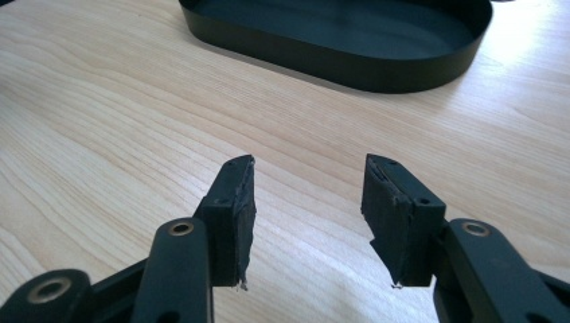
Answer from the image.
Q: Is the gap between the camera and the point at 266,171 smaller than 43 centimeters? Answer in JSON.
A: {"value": true}
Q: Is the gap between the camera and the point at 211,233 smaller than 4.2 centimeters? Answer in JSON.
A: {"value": false}
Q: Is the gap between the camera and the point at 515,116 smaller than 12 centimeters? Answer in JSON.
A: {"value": false}
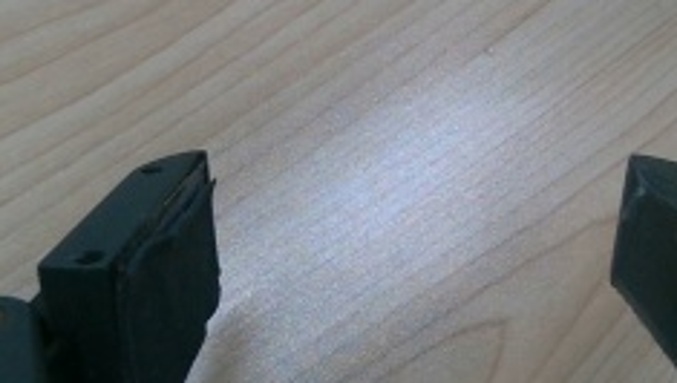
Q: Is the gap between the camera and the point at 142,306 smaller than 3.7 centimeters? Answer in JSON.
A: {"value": false}
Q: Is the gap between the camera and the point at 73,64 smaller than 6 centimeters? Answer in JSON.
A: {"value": false}
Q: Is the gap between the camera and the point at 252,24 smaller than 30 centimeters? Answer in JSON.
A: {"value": true}
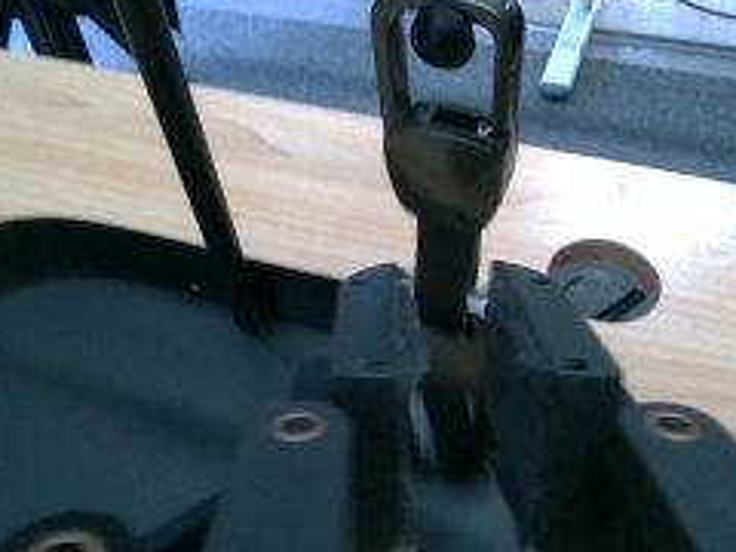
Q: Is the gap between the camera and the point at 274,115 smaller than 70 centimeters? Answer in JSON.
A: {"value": true}
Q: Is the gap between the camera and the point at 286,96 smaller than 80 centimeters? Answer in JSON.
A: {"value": false}
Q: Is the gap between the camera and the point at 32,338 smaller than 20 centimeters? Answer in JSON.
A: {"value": false}
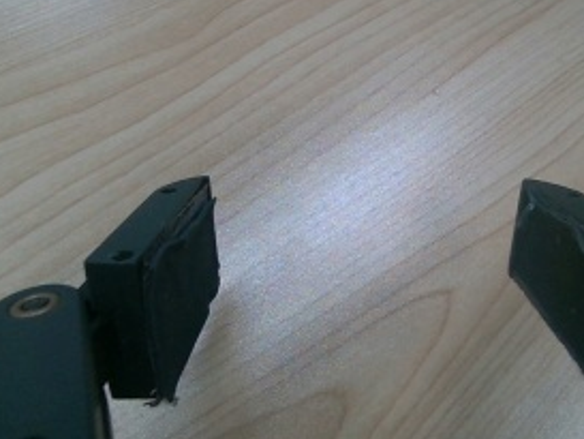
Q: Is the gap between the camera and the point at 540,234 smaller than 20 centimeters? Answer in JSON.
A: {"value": true}
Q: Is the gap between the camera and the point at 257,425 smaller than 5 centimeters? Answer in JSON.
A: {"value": false}
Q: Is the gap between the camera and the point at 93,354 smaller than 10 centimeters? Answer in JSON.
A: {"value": true}
